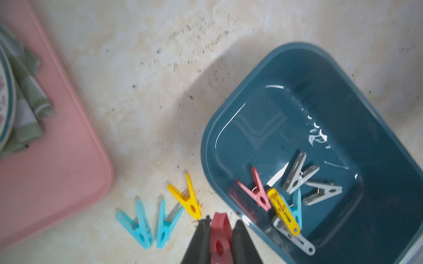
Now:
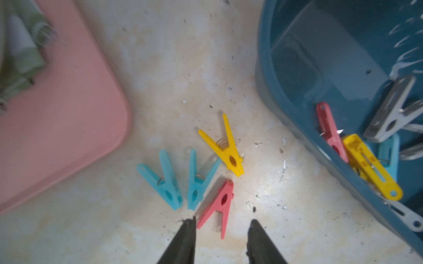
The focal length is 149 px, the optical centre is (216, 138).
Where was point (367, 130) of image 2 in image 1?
[284, 184]
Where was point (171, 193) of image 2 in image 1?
[143, 235]
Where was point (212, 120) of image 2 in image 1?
[178, 176]
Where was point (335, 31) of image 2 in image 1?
[262, 120]
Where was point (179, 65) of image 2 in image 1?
[155, 137]
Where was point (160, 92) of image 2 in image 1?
[139, 155]
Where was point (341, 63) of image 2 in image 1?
[266, 140]
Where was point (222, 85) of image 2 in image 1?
[187, 152]
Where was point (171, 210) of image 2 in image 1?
[142, 249]
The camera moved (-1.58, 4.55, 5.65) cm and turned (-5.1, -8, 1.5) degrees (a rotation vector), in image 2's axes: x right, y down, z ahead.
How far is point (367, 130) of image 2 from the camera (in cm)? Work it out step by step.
Same point in image 1: (284, 184)
Lens distortion: small
Corrected for the turn = (284, 184) rotated by (5.1, 8, -1.5) degrees = (310, 171)
Parallax in x = 310 - 367 = -57 px
Pixels from centre = 310 - 216 = 94 px
Depth = (focal length * move right - pixels from centre * move ahead) / parallax = (149 * (-1.58) - 94 * 5.65) / (-57) = (-235.42 - 531.1) / (-57) = -766.52 / (-57) = 13.4 cm
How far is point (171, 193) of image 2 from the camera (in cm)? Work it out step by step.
Same point in image 1: (143, 235)
Lens distortion: small, but non-square pixels can throw off triangulation
Depth by eye ≈ 13.9 cm
